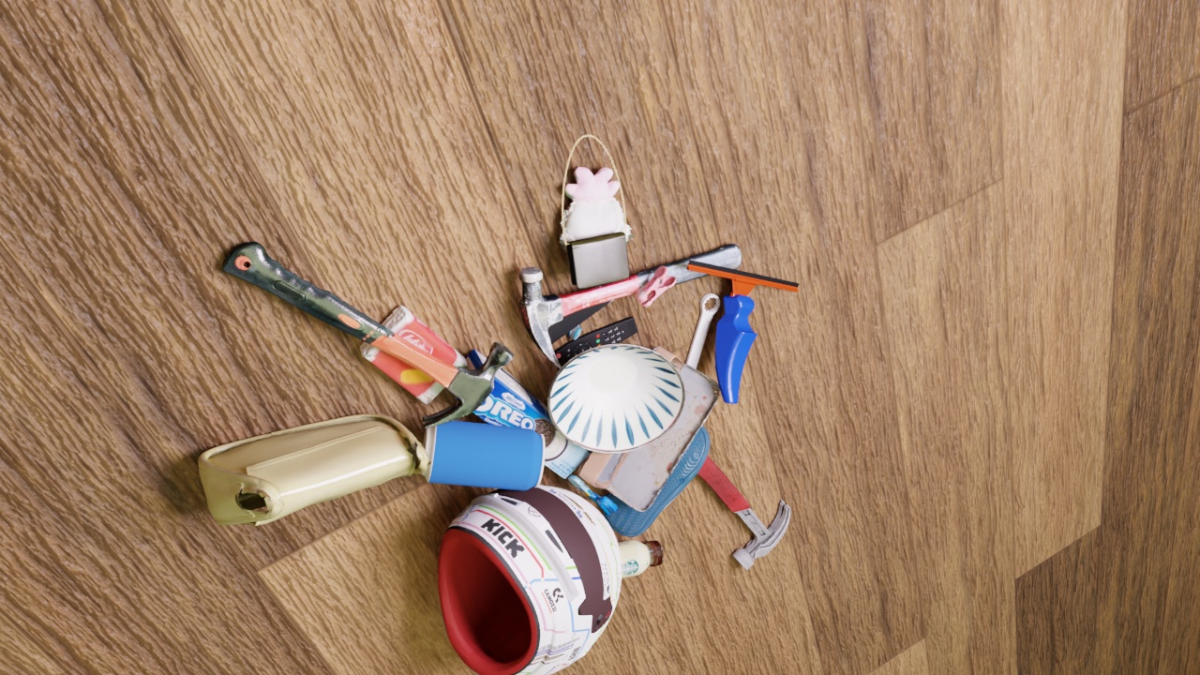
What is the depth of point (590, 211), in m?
1.028
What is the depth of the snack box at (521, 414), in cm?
115.4
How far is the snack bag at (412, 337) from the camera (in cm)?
106.3
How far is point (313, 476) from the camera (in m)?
0.963
